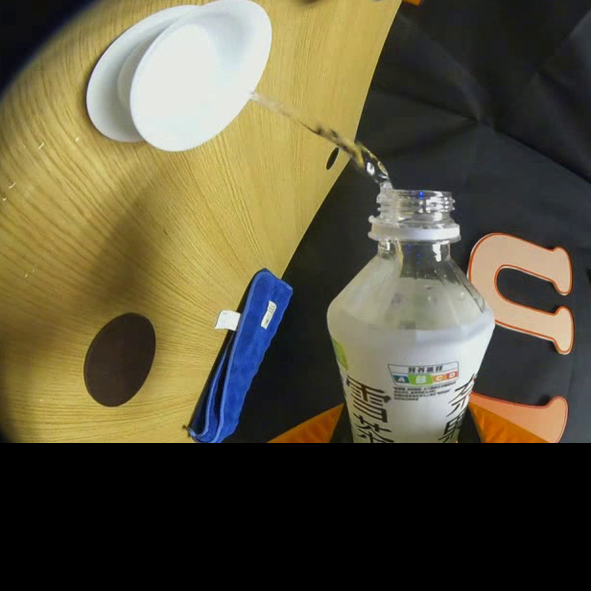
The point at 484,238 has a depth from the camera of sixty-one centimetres.
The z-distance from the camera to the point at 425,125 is eighty-one centimetres.
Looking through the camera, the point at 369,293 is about nine centimetres away.
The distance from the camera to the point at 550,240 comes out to sixty-one centimetres.
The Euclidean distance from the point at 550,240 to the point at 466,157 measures thirty-six centimetres.
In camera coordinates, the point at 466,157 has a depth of seventy-six centimetres.
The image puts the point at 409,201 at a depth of nine centimetres.
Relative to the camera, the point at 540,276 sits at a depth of fifty-five centimetres.
